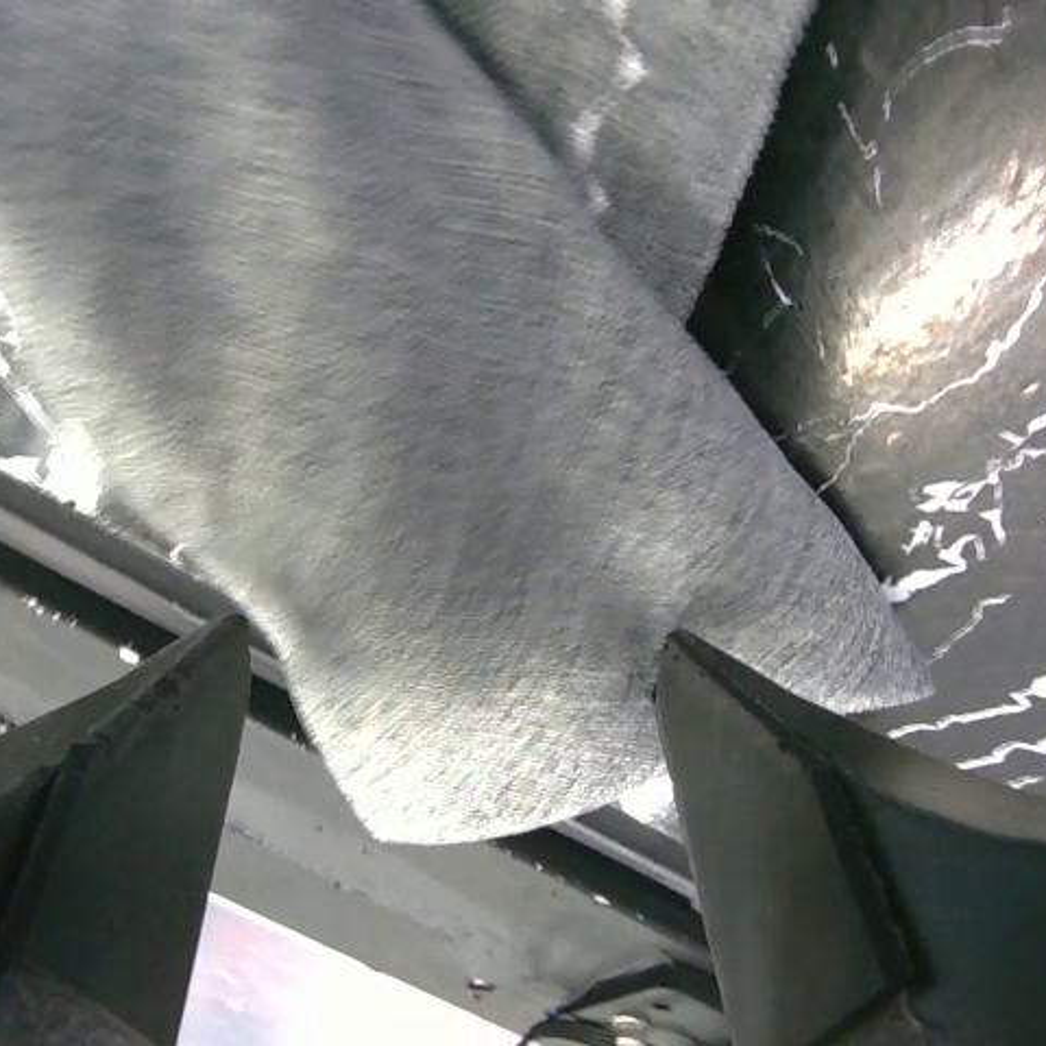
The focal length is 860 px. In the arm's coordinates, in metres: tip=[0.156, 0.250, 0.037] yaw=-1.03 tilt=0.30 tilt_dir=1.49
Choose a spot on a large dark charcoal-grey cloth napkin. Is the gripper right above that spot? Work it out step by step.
Large dark charcoal-grey cloth napkin: at (345, 327)
Spot straight below the gripper: (443, 643)
Offset right in the image ~ -0.016 m
Offset up in the image ~ 0.054 m
Image right, in the arm's axes = (cos(yaw), sin(yaw)) = (cos(-1.03), sin(-1.03)) = (0.515, -0.857)
Image up, in the arm's axes = (-sin(yaw), cos(yaw)) = (0.857, 0.515)
Move = offset right * image right + offset up * image up = -0.016 * (0.515, -0.857) + 0.054 * (0.857, 0.515) = (0.038, 0.042) m
Target = tip + move = (0.156, 0.250) + (0.038, 0.042) = (0.194, 0.292) m
Length of the move = sqrt(0.038**2 + 0.042**2) = 0.057 m
Lined up (within 0.02 m)? 0.057 >= 0.02, so no
